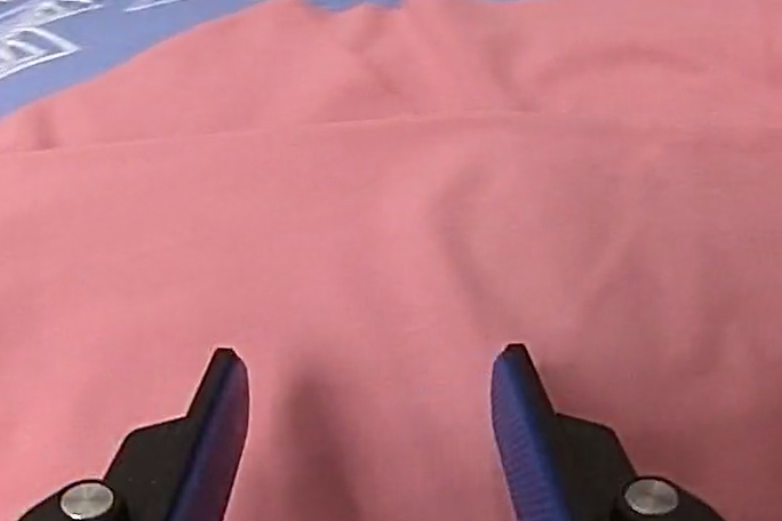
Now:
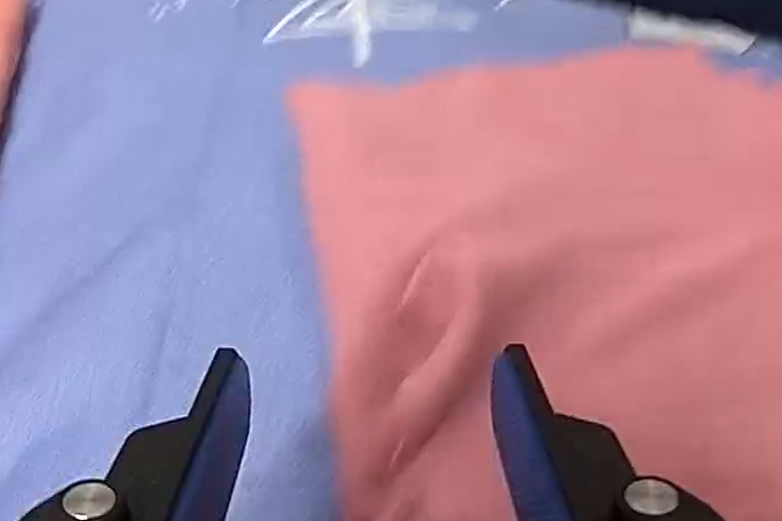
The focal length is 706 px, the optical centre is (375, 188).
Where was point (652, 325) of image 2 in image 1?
[68, 369]
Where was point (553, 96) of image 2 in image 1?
[83, 115]
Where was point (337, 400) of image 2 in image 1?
out of view
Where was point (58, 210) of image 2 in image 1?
out of view
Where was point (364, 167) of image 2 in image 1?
out of view
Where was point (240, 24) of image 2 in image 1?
out of view
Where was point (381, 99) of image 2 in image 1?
out of view
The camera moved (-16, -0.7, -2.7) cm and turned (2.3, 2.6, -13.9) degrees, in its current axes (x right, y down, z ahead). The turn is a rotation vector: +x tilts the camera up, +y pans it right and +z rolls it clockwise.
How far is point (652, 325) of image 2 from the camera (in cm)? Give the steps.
Same point in image 1: (68, 369)
Lens distortion: too large to triangulate
Depth by eye ~ 17.2 cm
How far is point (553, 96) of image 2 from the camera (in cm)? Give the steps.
Same point in image 1: (83, 115)
Lens distortion: too large to triangulate
Depth by eye ~ 23.9 cm
